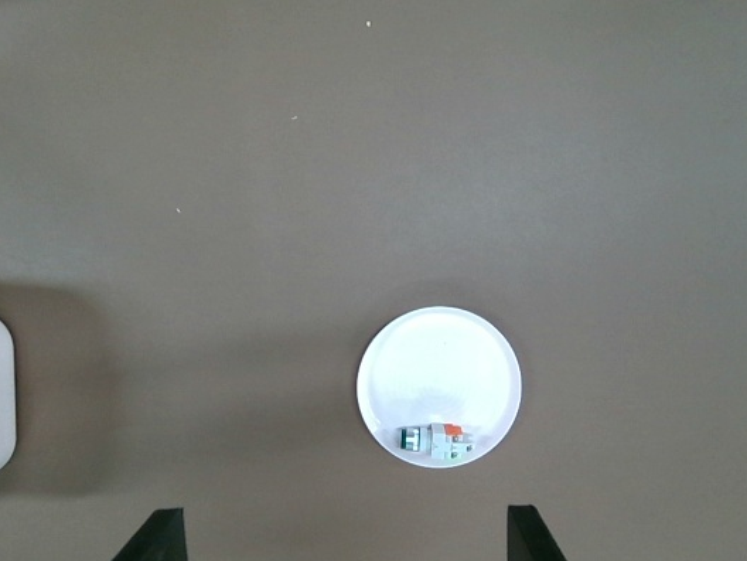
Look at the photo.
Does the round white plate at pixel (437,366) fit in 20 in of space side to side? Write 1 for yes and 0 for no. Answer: 1
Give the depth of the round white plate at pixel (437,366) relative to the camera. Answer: 62.6 cm
